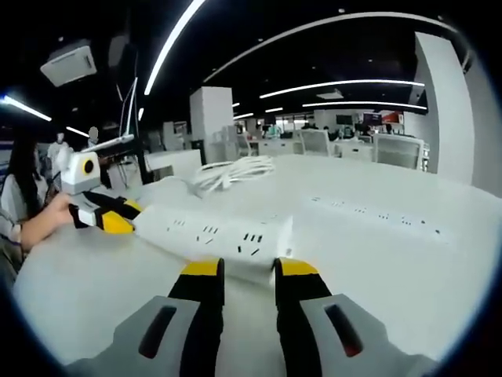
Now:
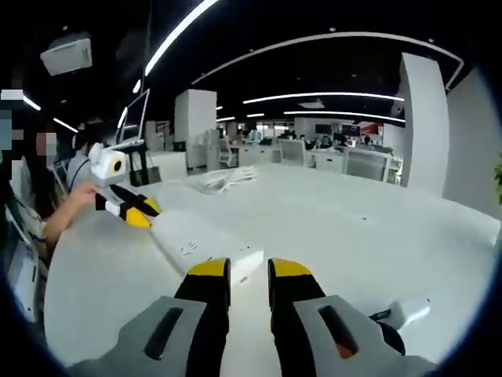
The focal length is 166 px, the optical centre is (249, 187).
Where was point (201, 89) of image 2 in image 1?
[214, 86]
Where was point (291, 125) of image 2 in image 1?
[311, 118]
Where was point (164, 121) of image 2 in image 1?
[182, 121]
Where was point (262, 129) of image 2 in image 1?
[282, 123]
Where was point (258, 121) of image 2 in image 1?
[277, 116]
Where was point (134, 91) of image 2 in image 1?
[146, 93]
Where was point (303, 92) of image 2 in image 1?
[320, 82]
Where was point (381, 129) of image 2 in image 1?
[402, 118]
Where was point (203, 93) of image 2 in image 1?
[217, 90]
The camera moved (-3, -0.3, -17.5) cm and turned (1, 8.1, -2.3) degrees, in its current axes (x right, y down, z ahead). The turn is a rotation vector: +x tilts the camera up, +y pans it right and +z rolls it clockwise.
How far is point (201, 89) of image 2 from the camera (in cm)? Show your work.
Same point in image 1: (214, 86)
Lens distortion: too large to triangulate
Depth by eye ≈ 421.2 cm
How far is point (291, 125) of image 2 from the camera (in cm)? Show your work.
Same point in image 1: (311, 118)
Lens distortion: too large to triangulate
Depth by eye ≈ 482.2 cm
